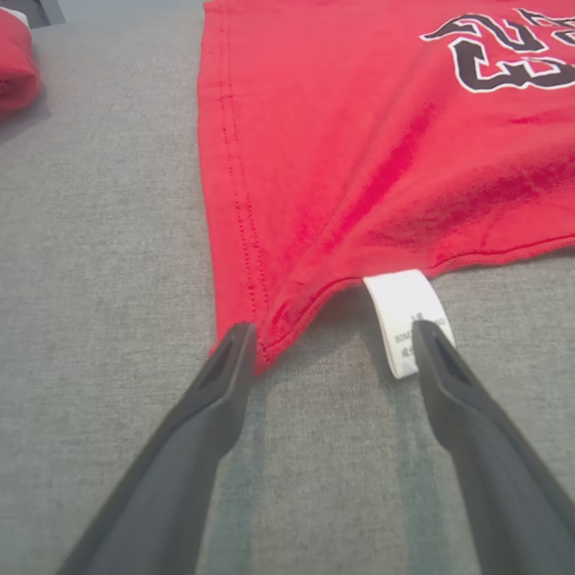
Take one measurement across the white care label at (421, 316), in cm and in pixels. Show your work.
Real size: about 2.1 cm
Edges: (380, 329), (444, 310)
Apparent size = sqrt((444 - 380)^2 + (329 - 310)^2) = 67 px
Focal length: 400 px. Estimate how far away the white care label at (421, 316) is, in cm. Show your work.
Depth = focal length * real size / apparent size = 400 * 2.1 / 67 = 12.5 cm
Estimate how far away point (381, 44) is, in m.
0.250
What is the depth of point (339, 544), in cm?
10.7
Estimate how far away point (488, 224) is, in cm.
15.4
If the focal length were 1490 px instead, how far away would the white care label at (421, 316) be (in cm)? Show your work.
Depth = focal length * real size / apparent size = 1490 * 2.1 / 67 = 46.7 cm
